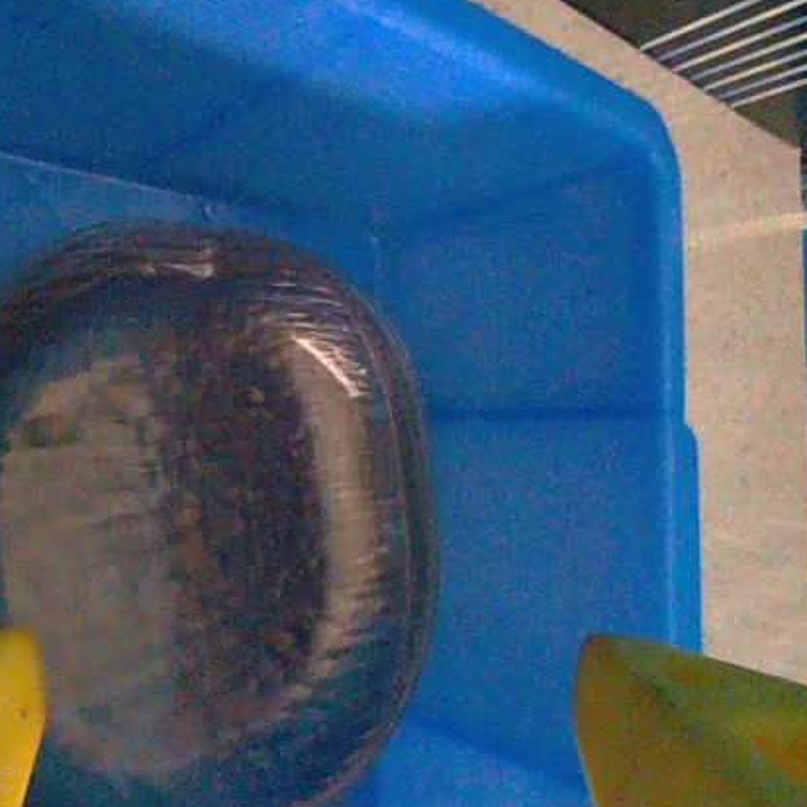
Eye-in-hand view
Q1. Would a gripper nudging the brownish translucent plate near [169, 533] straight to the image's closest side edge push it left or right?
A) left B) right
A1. A

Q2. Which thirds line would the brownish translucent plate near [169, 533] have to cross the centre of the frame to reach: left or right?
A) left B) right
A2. B

